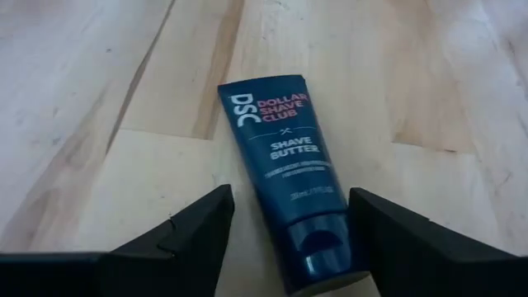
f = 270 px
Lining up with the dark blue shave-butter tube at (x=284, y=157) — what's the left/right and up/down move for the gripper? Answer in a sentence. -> Depth aside, aligning with the dark blue shave-butter tube at (x=284, y=157) needs a move of 0.4 centimetres to the left and 2.1 centimetres up.
